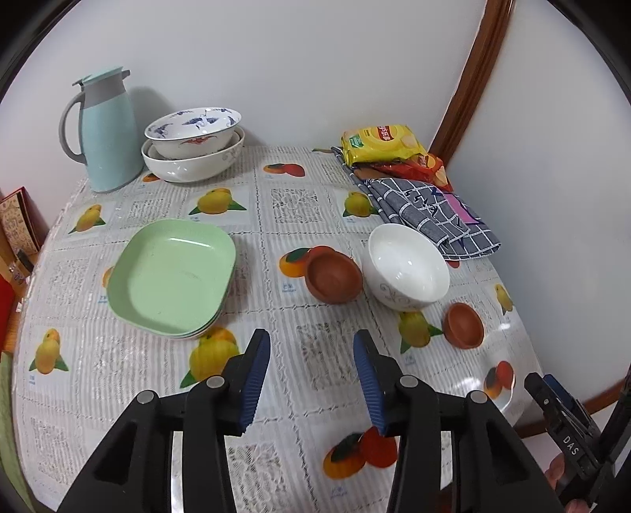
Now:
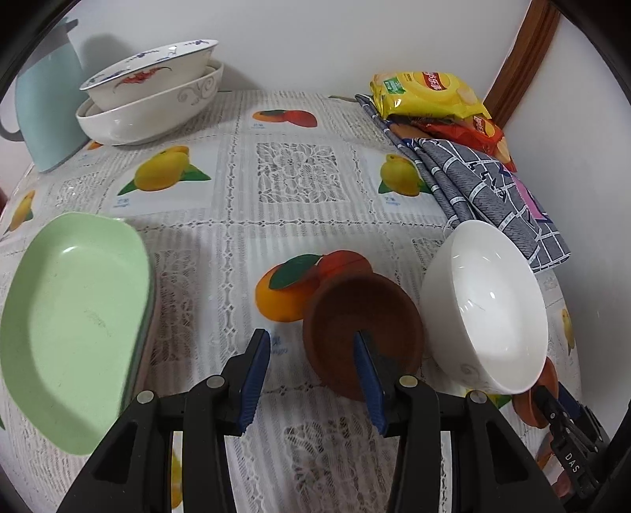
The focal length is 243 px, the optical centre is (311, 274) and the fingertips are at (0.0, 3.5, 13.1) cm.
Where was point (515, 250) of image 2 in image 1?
[424, 239]
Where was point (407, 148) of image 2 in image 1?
[364, 186]
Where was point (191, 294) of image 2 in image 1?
[246, 264]
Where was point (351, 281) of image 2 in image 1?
[324, 255]
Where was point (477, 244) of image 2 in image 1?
[392, 237]
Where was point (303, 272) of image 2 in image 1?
[301, 255]
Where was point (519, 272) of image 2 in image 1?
[427, 250]
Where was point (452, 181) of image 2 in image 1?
[389, 204]
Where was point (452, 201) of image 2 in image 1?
[390, 217]
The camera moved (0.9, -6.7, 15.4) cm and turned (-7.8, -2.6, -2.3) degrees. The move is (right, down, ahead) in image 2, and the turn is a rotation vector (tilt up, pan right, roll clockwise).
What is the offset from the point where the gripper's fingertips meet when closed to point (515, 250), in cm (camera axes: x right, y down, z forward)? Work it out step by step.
In image 1: (424, 239)
Lens distortion: too large to triangulate
Estimated depth ≈ 14.4 cm
Right of the camera ≈ 16.5 cm
Down from the camera ≈ -2.0 cm
Offset = (right, down, depth) - fingertips = (16.5, -2.0, 14.4) - (0.0, 3.5, 13.1) = (16.5, -5.5, 1.3) cm
If I closed now, would that point be between the fingertips? no
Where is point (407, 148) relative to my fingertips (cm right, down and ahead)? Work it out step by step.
In image 1: (364, 186)
Lens distortion: too large to triangulate
Estimated depth ≈ 26.5 cm
Right of the camera ≈ 12.4 cm
Down from the camera ≈ -16.2 cm
Offset = (right, down, depth) - fingertips = (12.4, -16.2, 26.5) - (0.0, 3.5, 13.1) = (12.4, -19.7, 13.4) cm
If I closed now, would that point be between the fingertips? no
